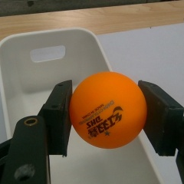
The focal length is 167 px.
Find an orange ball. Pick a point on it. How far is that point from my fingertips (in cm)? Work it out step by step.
Where the fingertips would meet: pixel (102, 103), depth ≈ 11.4 cm
Orange ball: pixel (108, 110), depth ≈ 7.8 cm
Ahead = object depth - fingertip depth = 7.8 - 11.4 = -3.6 cm
Right of the fingertips ≈ 0.0 cm
Down from the fingertips ≈ 0.1 cm
Straight-line distance = √(ahead² + right² + down²) = √((-3.6)² + 0.0² + 0.1²) = 3.6 cm
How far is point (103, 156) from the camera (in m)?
0.21
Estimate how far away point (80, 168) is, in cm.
20.3
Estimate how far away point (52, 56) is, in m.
0.28
